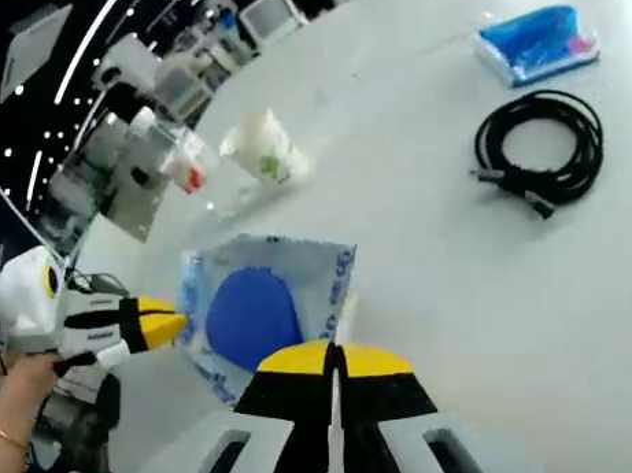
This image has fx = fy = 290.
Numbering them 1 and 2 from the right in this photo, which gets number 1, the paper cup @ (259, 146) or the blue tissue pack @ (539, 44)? the blue tissue pack
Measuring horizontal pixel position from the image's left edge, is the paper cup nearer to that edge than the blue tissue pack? yes
